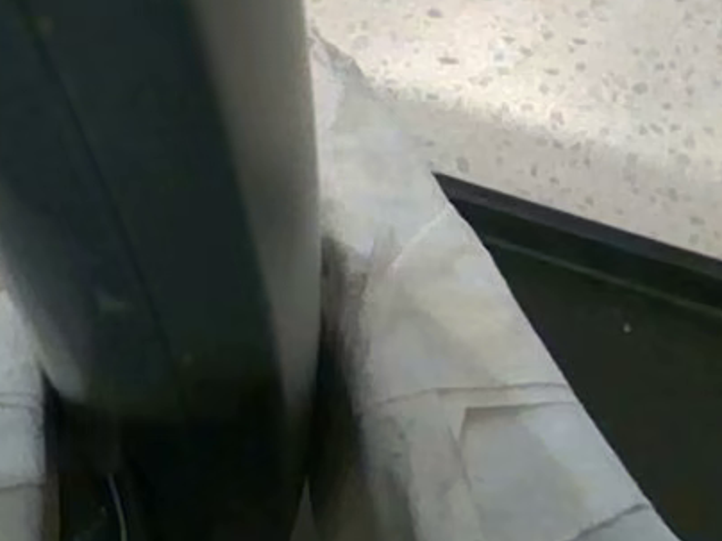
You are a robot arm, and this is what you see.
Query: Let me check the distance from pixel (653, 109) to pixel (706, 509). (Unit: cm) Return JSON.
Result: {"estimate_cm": 9.4}
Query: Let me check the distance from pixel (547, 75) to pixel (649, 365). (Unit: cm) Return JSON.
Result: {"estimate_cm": 7.5}
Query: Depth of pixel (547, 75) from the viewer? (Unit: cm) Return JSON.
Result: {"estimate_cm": 29.1}
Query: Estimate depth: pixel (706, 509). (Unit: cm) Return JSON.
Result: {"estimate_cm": 24.4}
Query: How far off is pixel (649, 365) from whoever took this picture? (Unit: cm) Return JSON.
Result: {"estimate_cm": 25.5}
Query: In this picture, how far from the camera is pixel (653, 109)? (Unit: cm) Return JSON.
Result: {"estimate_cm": 29.0}
